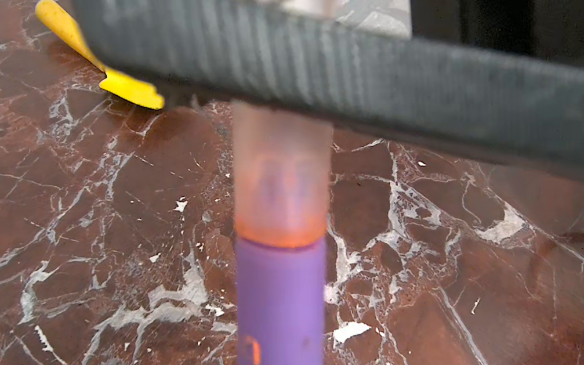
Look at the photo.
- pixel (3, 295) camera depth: 0.237 metres
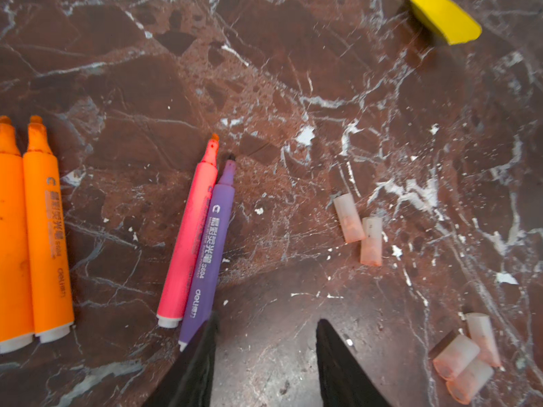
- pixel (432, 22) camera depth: 0.263 metres
